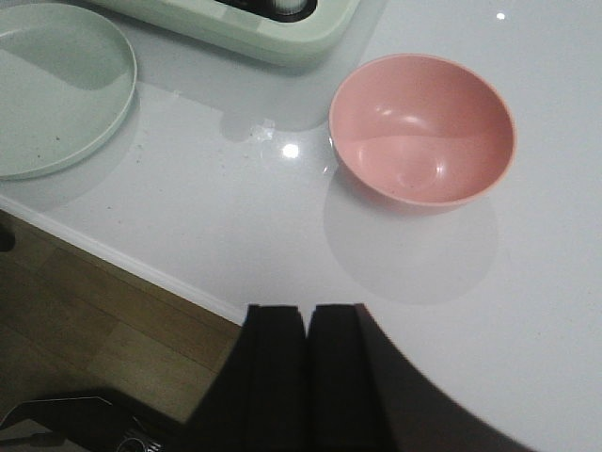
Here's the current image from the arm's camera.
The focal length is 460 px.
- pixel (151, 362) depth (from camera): 106 cm
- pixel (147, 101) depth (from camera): 41 cm
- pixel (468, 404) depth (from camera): 31 cm
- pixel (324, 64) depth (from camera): 44 cm
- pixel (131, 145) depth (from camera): 39 cm
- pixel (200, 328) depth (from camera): 110 cm
